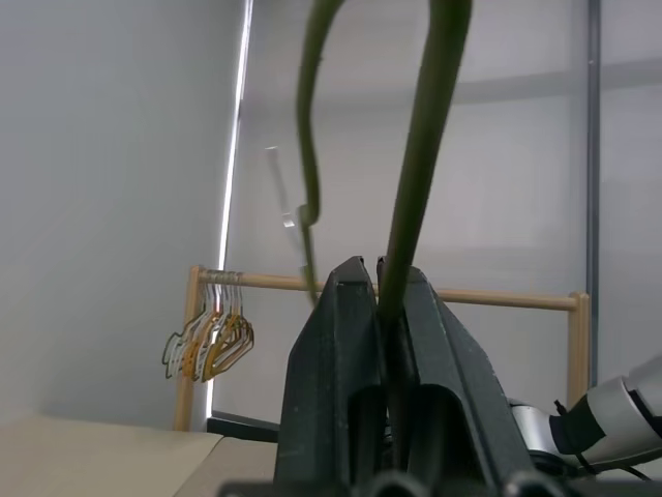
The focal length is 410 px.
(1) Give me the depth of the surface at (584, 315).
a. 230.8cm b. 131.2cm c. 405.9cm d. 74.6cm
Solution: d
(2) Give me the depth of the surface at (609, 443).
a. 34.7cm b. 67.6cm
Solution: a
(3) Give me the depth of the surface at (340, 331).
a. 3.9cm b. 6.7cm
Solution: b
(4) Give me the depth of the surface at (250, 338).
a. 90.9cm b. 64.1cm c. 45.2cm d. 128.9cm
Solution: a
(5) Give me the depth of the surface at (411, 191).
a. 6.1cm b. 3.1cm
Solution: a
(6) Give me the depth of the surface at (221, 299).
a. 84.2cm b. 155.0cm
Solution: a
